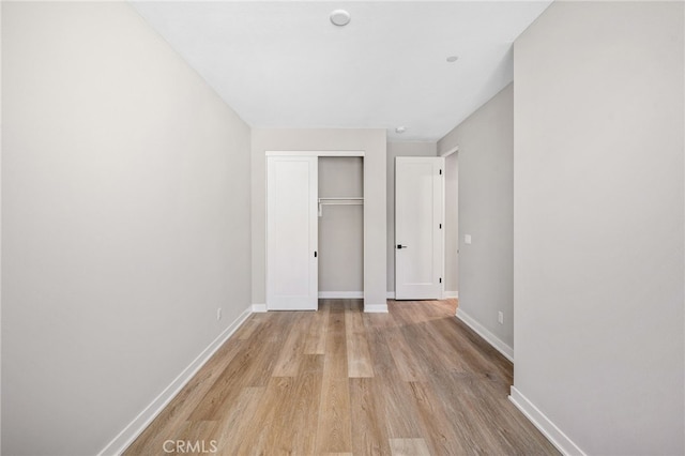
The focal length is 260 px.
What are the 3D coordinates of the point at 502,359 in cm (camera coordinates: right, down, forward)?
(155, 127, 250)

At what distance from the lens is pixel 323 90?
263cm

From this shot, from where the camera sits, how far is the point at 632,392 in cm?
115

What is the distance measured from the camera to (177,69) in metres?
2.03

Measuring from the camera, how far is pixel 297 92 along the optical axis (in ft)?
8.77

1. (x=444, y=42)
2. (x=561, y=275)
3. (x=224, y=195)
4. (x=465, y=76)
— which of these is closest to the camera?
(x=561, y=275)

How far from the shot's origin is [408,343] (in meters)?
2.81

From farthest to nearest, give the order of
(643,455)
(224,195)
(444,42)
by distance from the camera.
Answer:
(224,195)
(444,42)
(643,455)

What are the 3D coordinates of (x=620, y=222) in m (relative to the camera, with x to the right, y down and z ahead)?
(1.29, -0.03, 1.19)

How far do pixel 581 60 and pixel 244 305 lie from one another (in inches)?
153

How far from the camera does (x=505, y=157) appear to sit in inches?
104

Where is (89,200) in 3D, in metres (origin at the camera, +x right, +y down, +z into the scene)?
(-1.29, -0.14, 1.31)

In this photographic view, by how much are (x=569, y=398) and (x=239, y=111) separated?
3893 mm

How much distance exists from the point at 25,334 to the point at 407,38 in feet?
8.74

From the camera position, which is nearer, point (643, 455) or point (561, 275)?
point (643, 455)

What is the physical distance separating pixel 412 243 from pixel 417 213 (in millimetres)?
504

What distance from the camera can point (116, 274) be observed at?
147 centimetres

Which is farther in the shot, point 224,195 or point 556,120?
point 224,195

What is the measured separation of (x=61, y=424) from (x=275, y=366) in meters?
1.41

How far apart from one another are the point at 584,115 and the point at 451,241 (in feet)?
11.0

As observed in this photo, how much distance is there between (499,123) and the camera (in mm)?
2713

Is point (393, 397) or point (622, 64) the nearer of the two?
point (622, 64)

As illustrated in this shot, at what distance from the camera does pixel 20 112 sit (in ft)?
3.41
